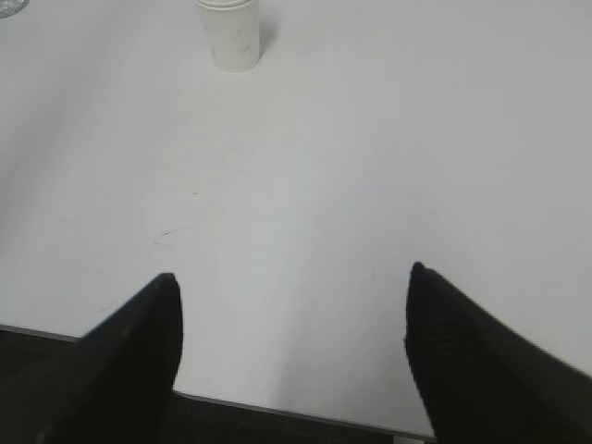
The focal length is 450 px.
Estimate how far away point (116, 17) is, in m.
0.558
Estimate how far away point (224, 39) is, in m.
0.464
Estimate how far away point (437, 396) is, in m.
0.102
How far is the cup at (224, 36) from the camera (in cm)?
46.6
